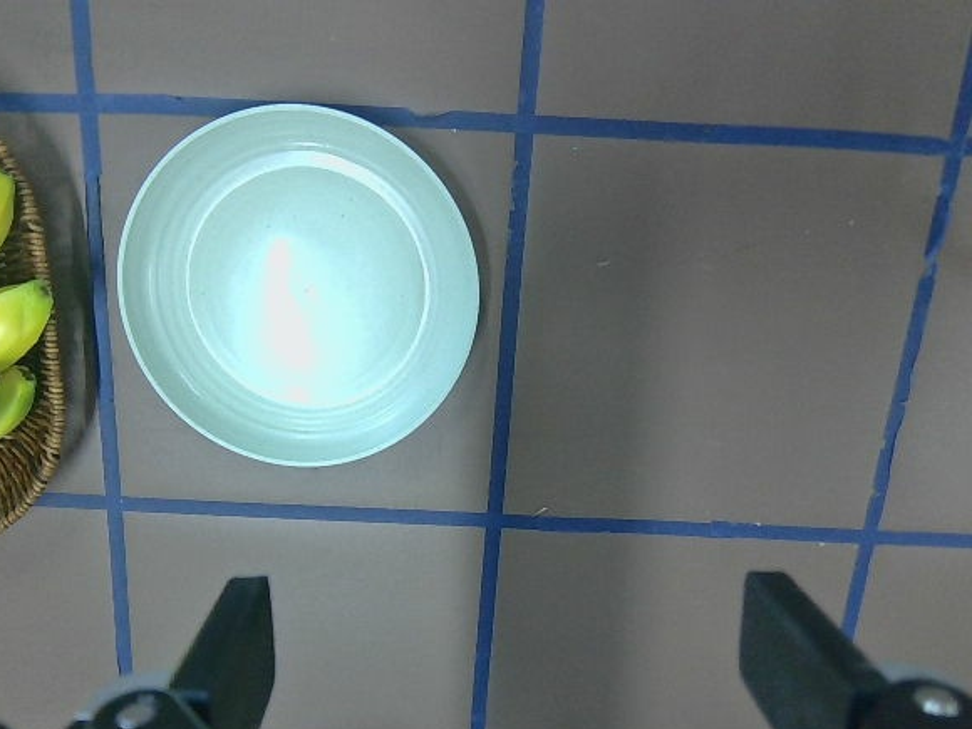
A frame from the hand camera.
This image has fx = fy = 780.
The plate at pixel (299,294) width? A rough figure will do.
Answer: Around 20 centimeters.
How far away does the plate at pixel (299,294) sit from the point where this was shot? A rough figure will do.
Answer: Around 45 centimeters.
